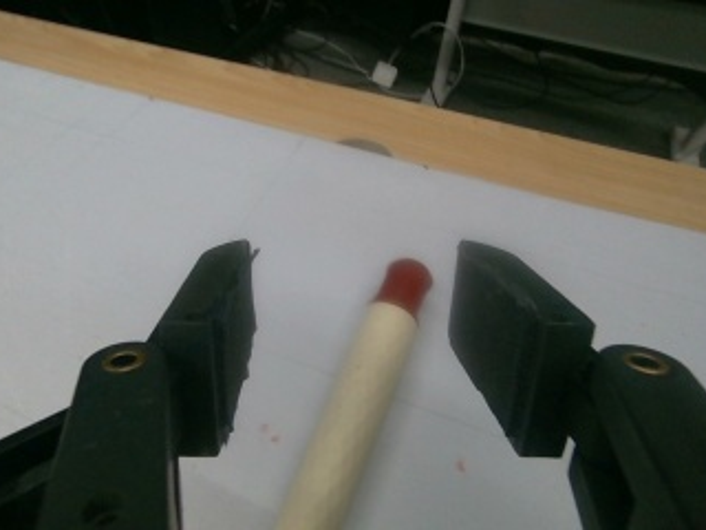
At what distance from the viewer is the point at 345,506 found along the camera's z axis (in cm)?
15.9

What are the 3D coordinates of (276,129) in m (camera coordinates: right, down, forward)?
(-0.051, -0.090, 0.314)

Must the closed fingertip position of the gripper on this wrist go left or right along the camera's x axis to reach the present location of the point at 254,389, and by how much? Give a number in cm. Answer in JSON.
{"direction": "left", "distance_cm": 4.1}

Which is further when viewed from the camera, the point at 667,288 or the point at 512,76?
the point at 512,76

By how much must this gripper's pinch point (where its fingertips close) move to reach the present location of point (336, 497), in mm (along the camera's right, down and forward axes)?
(-5, 70, 44)

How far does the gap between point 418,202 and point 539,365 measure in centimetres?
20.9

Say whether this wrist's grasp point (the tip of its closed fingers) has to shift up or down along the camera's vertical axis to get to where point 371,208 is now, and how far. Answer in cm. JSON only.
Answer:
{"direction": "up", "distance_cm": 3.8}

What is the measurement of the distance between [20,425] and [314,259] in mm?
146

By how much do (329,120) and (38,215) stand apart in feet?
0.670

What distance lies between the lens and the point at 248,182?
11.02 inches

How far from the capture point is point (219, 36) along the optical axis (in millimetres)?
1537

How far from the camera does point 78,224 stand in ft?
0.820

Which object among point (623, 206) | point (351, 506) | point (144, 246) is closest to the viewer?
point (351, 506)

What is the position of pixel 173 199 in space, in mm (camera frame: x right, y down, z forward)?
(-103, -37, 266)

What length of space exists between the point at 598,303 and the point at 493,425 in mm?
88

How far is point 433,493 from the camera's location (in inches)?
6.96

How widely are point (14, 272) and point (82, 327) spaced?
5.5 cm

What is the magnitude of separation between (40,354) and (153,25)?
1477 millimetres

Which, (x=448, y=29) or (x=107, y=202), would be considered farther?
(x=448, y=29)

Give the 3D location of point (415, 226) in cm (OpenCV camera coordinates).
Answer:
(3.3, -2.1, 26.4)

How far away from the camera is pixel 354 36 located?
173.8cm

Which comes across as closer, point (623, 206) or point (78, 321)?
point (78, 321)

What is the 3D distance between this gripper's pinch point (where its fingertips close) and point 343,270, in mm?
129

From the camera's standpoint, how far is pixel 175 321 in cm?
7.0

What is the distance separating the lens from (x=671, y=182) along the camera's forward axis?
33.4 cm

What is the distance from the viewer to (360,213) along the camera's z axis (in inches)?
10.57

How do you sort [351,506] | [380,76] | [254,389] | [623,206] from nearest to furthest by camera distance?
1. [351,506]
2. [254,389]
3. [623,206]
4. [380,76]
